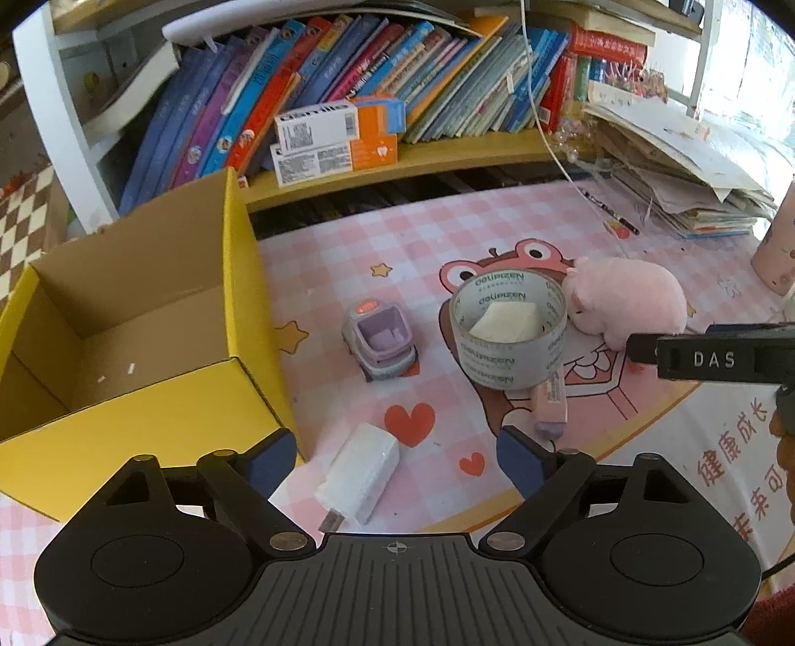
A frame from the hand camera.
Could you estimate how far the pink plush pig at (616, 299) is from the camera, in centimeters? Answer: 24.3
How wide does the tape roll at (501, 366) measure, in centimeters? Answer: 7.4
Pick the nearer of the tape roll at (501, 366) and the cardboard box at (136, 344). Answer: tape roll
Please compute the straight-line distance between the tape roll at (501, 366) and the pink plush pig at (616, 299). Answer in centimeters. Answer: 10.9
